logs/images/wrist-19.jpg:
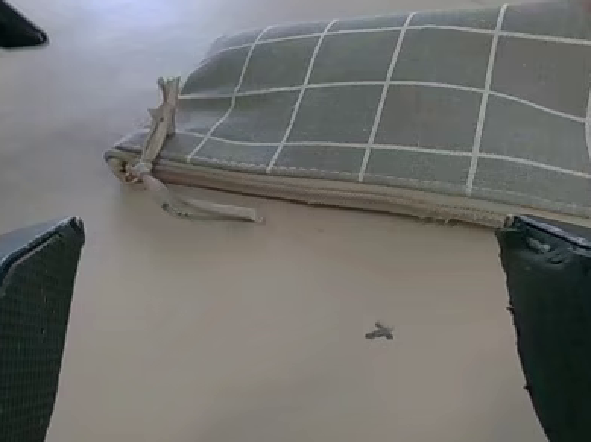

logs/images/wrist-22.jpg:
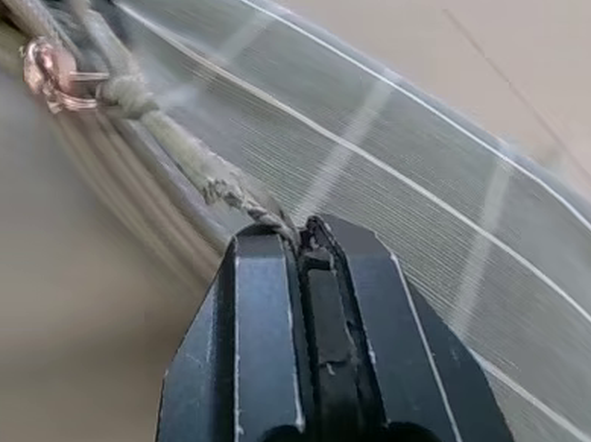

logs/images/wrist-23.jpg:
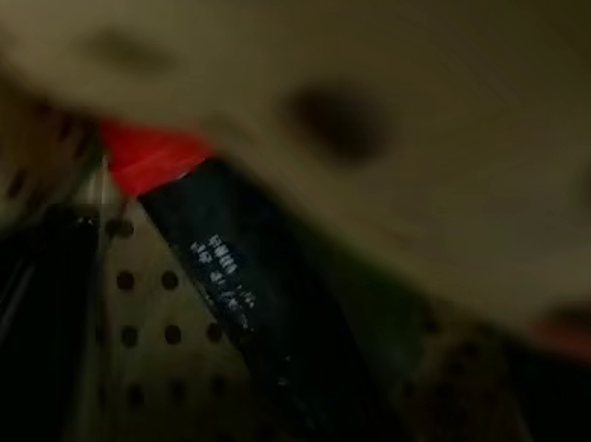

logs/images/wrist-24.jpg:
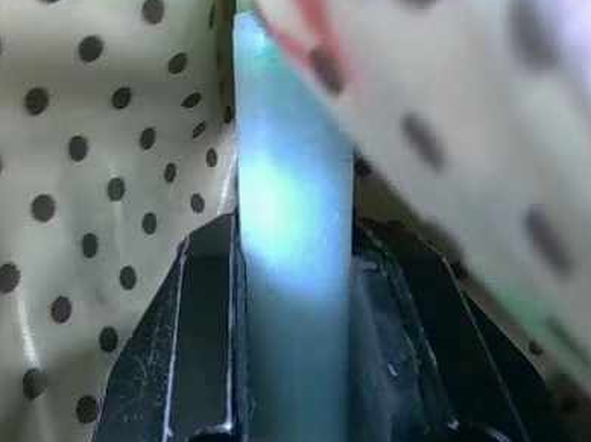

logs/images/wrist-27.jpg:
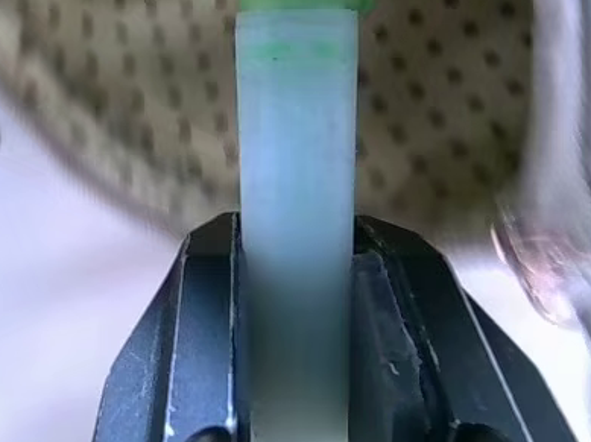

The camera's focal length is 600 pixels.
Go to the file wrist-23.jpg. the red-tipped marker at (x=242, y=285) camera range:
8.2 cm
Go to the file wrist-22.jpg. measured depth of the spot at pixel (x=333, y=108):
15.3 cm
